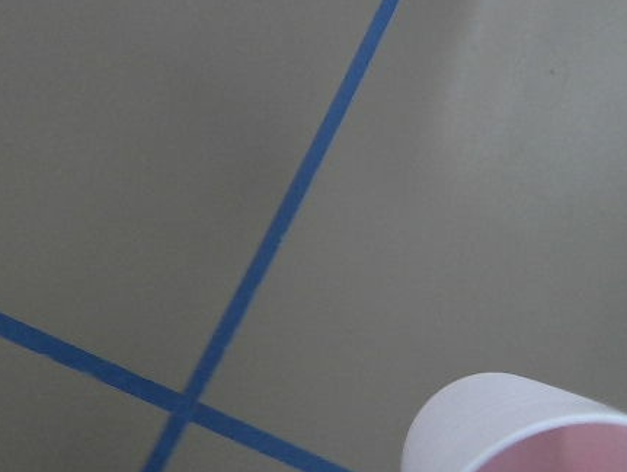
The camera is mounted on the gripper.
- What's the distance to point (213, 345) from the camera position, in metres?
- 0.361m
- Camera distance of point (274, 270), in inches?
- 14.8in
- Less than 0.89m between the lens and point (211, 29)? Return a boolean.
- true
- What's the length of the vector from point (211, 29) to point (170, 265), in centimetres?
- 13.8cm
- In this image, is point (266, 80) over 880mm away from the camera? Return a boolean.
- false
